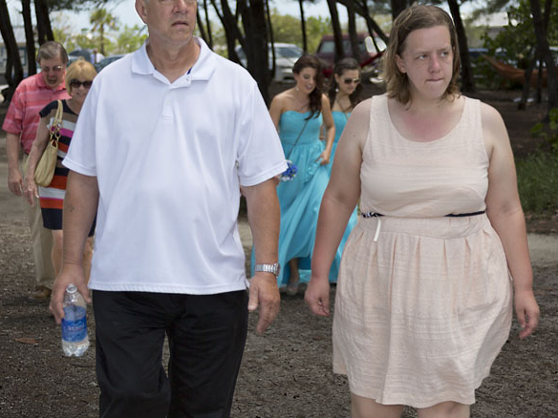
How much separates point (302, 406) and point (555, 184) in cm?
811

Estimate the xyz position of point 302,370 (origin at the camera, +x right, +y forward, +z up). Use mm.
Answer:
(124, 5525, -859)

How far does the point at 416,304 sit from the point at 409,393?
0.94ft

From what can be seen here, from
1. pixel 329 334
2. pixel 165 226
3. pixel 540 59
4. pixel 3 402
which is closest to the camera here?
pixel 165 226

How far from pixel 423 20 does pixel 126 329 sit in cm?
136

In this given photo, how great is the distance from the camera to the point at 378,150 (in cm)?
340

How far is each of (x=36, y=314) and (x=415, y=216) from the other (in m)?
4.27

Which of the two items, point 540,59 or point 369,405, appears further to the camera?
point 540,59

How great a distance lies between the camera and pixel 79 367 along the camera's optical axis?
5.62m

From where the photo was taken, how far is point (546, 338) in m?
6.13

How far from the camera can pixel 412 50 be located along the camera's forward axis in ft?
11.0

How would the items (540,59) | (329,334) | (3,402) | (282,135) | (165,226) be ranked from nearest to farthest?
1. (165,226)
2. (3,402)
3. (329,334)
4. (282,135)
5. (540,59)

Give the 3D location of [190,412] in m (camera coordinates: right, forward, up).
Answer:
(-0.29, 3.42, -0.67)

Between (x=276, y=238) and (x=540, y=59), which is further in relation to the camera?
(x=540, y=59)

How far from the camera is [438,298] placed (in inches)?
129

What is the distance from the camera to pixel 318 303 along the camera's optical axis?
358cm

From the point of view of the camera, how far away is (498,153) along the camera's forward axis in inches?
134

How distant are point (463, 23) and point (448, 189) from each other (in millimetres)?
25141

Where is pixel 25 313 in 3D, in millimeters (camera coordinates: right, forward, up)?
(-1713, 7039, -706)

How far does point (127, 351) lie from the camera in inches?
127

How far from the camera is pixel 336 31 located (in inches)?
1169

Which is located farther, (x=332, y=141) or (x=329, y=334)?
(x=332, y=141)

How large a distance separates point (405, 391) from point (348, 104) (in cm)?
598
